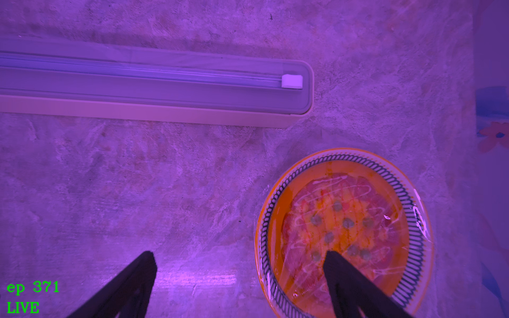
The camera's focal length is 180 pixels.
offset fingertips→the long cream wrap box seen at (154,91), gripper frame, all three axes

Seen from the gripper's frame, the fingertips reach the long cream wrap box seen at (154,91) by moving 86 millimeters left, 66 millimeters up and 115 millimeters forward.

